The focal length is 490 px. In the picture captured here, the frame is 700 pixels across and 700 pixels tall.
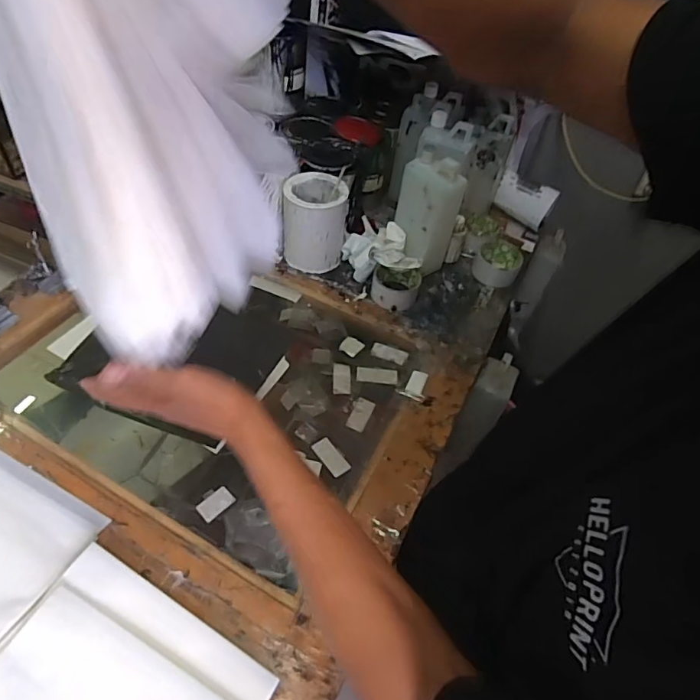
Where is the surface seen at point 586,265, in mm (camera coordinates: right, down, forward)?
(600, -215, 1260)

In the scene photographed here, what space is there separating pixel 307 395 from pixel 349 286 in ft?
0.780

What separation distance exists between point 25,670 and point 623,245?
1339 millimetres

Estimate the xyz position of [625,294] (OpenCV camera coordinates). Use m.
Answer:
(0.700, -0.141, 1.267)

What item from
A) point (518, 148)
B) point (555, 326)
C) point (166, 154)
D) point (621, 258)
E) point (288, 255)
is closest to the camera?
point (166, 154)

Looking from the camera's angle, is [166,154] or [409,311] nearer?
[166,154]

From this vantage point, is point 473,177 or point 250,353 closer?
point 250,353

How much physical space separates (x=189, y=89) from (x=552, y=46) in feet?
0.763

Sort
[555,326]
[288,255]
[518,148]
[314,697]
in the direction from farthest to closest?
[555,326]
[518,148]
[288,255]
[314,697]

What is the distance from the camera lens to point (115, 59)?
0.246 m

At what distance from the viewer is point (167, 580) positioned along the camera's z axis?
1.794 feet

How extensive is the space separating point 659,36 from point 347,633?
42.7cm

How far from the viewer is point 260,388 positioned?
0.725 meters

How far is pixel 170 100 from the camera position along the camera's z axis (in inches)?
11.08

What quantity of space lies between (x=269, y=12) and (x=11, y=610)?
1.923ft

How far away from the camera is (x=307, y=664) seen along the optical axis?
1.677 feet

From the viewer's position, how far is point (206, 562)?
56.3cm

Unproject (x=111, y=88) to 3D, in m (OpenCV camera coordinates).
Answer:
(-0.127, -0.139, 0.254)

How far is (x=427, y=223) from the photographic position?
830mm

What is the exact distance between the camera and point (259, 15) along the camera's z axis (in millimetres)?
297

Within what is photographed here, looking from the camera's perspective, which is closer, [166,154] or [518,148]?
[166,154]

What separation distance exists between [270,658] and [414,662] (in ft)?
0.814

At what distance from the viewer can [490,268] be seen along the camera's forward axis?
890mm
